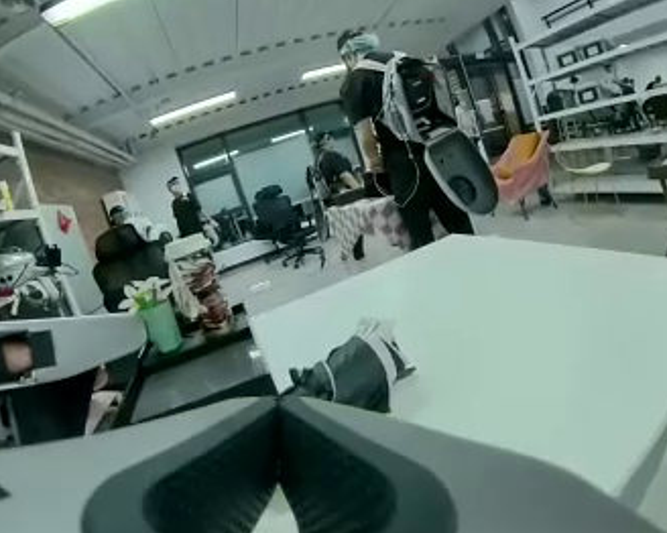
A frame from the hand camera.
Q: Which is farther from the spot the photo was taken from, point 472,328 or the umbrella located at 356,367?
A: point 472,328
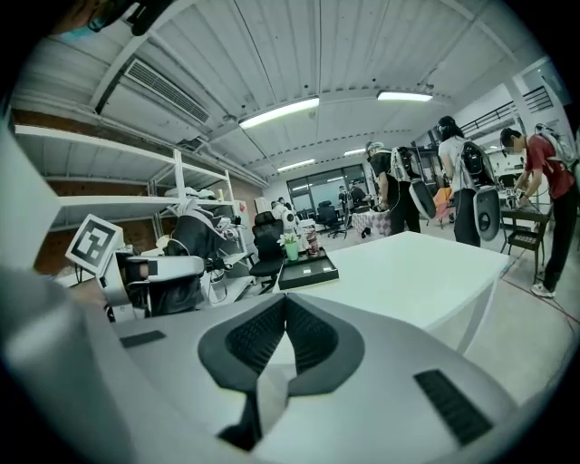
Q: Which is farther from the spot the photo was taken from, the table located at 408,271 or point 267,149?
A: point 267,149
